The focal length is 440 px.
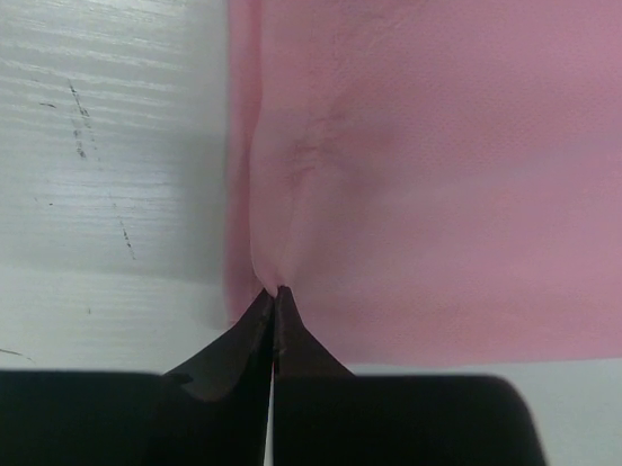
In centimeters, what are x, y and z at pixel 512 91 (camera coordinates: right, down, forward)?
(5.6, -3.9, 12.5)

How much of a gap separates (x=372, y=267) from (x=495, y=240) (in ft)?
0.139

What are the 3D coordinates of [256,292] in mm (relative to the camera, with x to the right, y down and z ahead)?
(-19, 21, 153)

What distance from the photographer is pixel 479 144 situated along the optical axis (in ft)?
0.435

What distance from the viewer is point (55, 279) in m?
0.140

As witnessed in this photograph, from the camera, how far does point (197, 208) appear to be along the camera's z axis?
13.4cm

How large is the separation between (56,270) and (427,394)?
0.139 meters

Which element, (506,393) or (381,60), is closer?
(506,393)

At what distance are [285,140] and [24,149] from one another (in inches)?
2.82

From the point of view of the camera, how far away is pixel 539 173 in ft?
0.461

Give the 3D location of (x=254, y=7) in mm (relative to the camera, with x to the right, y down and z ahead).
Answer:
(-14, -55, 108)

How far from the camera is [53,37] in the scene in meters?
0.105

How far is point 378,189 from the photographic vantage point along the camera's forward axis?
0.137m

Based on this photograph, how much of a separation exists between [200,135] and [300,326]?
6.0cm

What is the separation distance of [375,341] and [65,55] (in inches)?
5.41

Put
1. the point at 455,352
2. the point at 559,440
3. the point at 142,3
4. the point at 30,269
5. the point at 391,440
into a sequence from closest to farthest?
the point at 391,440 → the point at 142,3 → the point at 30,269 → the point at 455,352 → the point at 559,440

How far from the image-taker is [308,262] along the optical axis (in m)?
0.147

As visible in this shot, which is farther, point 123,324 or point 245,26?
point 123,324

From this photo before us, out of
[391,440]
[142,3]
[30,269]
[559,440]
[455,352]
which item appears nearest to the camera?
[391,440]

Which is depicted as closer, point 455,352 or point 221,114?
point 221,114

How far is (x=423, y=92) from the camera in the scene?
0.123 metres

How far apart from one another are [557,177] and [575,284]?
0.162ft

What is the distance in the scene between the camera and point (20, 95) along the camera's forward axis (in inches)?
4.34
